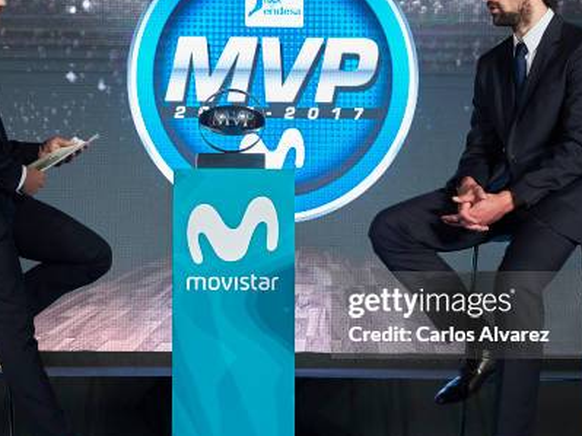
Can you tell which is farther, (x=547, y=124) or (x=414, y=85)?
(x=414, y=85)

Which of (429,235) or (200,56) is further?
(200,56)

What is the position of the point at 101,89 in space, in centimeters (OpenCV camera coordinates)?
(-86, -58, 570)

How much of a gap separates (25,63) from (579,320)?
275cm

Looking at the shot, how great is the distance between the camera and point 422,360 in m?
5.64

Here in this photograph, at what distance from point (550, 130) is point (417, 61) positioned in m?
1.82

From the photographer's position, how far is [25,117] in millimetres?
5648

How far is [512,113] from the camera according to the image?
4087 mm

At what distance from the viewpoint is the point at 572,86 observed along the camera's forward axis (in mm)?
3927

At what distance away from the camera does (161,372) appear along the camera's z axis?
4855 millimetres

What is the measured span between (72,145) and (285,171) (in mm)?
688

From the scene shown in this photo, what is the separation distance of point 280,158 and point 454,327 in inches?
72.2

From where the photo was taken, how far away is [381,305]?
190 inches

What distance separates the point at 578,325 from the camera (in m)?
5.75

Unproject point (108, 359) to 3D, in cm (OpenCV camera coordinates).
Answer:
(-81, 63, 561)

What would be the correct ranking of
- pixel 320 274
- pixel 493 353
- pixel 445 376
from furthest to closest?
pixel 320 274
pixel 445 376
pixel 493 353

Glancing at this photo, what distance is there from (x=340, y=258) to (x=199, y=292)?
1734 millimetres

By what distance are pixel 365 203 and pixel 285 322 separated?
1.74m

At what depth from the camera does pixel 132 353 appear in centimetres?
563

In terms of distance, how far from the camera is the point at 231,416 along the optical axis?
404cm

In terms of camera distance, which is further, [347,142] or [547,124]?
[347,142]

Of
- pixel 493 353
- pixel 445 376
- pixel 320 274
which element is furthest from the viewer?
pixel 320 274

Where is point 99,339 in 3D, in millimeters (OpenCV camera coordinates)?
(-856, 542, 5648)
